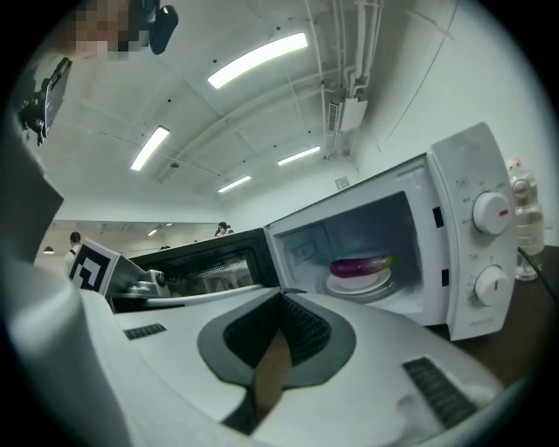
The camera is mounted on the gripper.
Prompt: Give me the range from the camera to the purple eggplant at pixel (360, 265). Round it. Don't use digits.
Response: twenty-seven centimetres

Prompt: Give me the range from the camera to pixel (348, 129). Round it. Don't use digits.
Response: two hundred forty-six centimetres

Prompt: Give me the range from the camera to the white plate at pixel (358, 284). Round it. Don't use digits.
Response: twenty-four centimetres

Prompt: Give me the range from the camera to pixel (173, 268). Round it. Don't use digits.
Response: twenty-one centimetres

